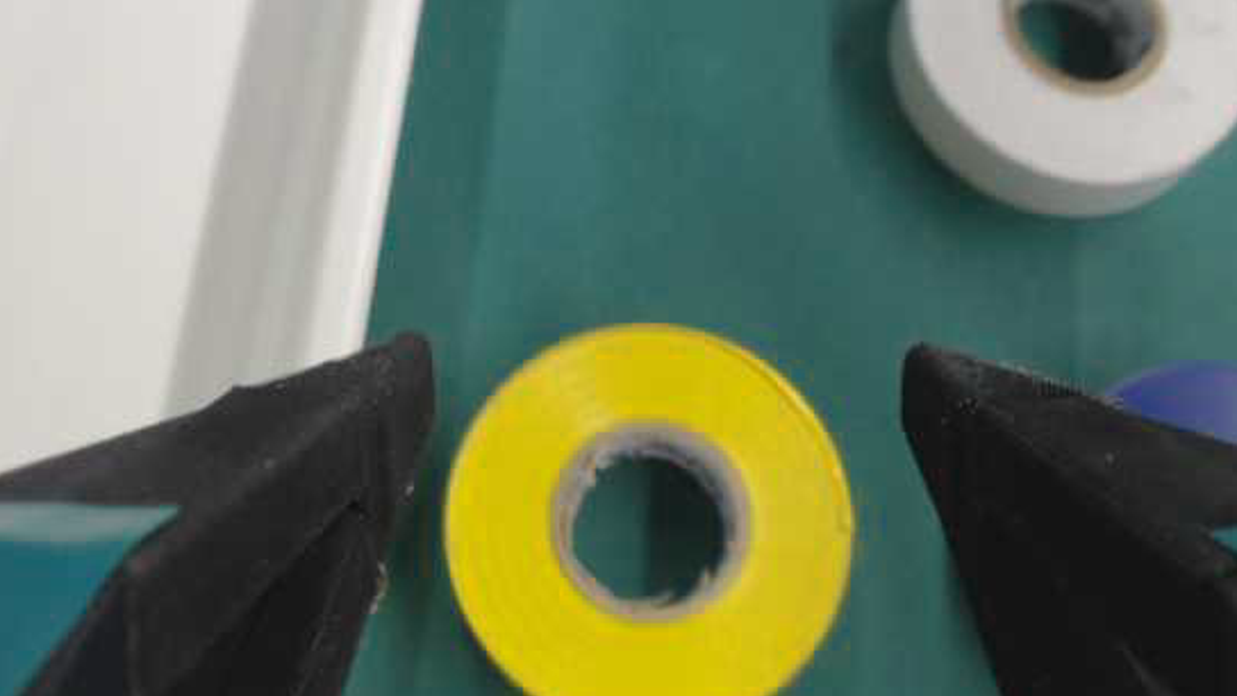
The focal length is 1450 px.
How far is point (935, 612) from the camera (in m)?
0.278
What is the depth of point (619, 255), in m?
0.296
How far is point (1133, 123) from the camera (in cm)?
29.5
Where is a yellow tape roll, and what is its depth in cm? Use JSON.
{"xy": [671, 392], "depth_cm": 26.8}
